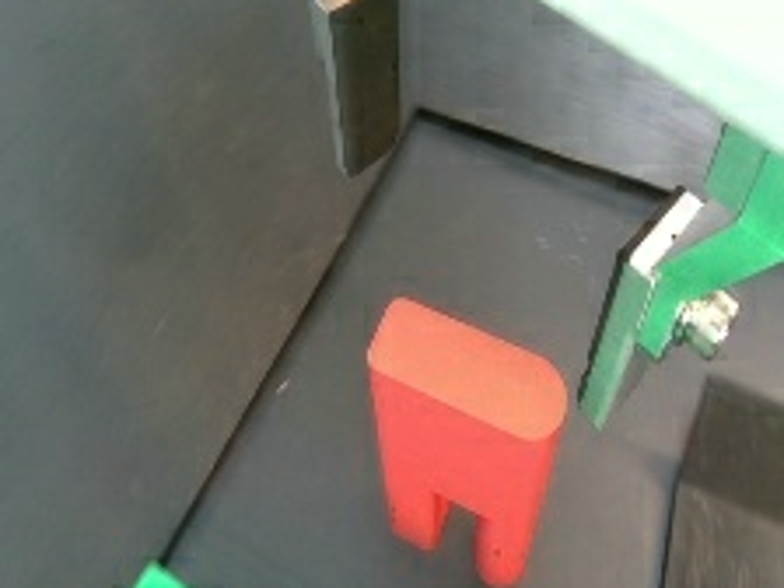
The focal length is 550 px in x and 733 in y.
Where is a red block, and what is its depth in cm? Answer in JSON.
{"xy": [470, 418], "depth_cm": 16.8}
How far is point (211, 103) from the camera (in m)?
0.276
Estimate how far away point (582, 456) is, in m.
0.272
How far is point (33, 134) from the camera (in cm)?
22.2
